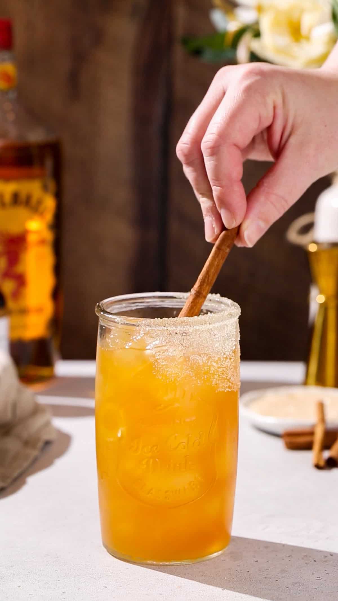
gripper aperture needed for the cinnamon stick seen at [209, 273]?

0.7 centimetres

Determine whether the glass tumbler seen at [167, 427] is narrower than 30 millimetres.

no

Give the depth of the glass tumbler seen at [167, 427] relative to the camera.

57.8 centimetres

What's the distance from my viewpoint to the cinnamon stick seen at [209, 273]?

60.1 centimetres

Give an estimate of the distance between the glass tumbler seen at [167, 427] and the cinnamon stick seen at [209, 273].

8.0 centimetres

